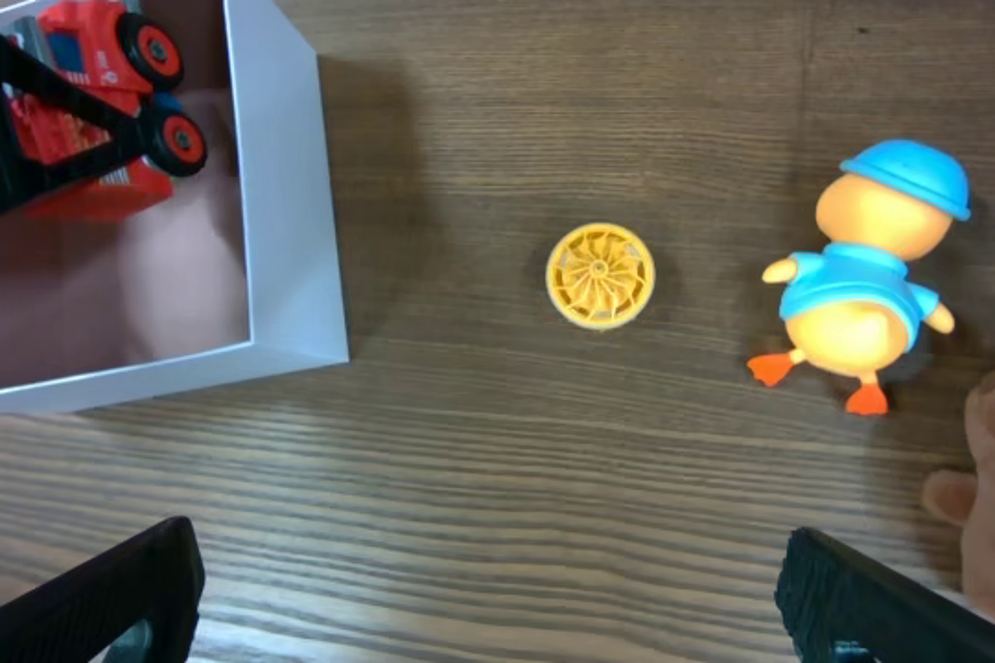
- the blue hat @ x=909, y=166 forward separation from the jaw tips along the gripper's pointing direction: 179 mm
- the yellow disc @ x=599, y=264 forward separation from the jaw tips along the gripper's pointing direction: 202 mm
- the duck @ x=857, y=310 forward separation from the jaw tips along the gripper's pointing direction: 153 mm
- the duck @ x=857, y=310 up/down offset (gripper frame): down: 22 mm
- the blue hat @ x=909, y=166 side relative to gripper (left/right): right
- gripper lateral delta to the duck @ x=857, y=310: right: 144 mm
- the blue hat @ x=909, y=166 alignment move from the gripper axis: right: 167 mm; up: 31 mm
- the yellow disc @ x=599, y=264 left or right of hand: right
